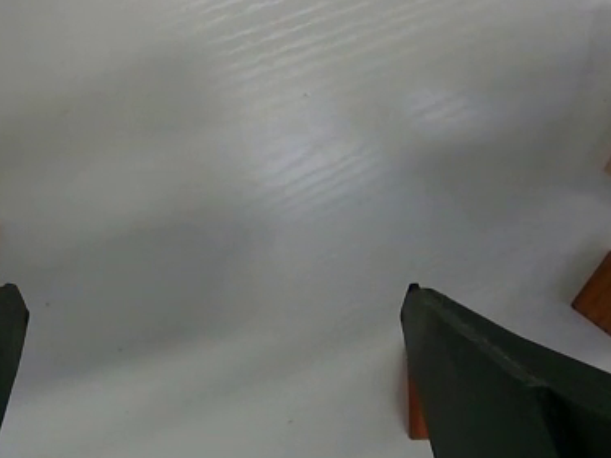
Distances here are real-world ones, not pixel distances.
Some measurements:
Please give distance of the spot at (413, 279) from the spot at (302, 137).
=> Around 7.6 centimeters.
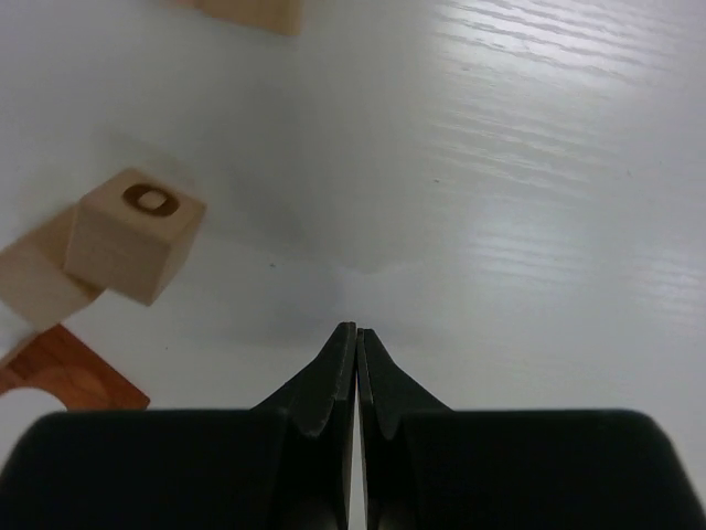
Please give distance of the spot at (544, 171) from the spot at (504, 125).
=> Around 2.1 centimeters.
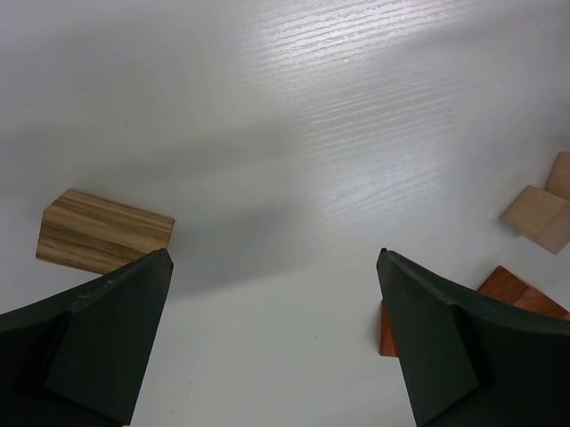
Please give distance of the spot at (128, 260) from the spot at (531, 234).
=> Around 24.3 centimeters.
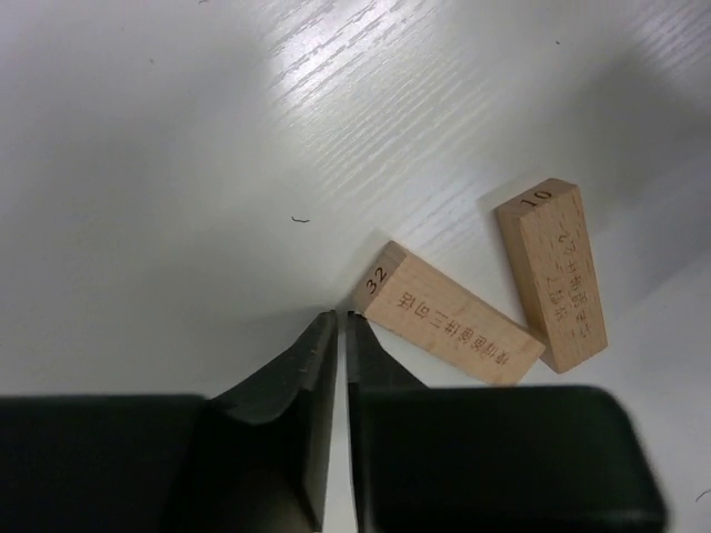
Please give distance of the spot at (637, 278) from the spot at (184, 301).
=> Around 17.9 centimeters.
